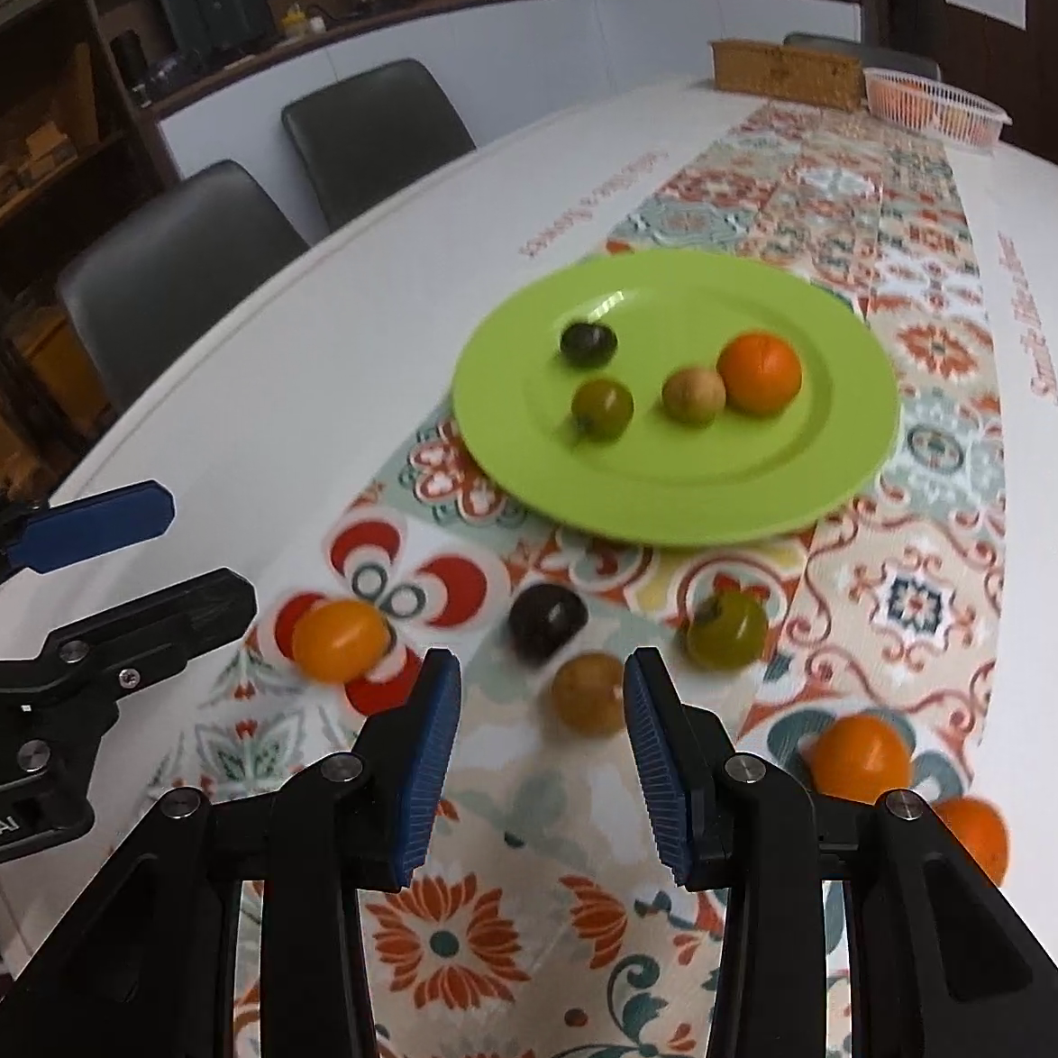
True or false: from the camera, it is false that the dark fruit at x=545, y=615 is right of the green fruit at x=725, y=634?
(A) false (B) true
(B) true
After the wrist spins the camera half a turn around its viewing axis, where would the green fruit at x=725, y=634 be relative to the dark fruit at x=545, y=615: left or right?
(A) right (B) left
(B) left
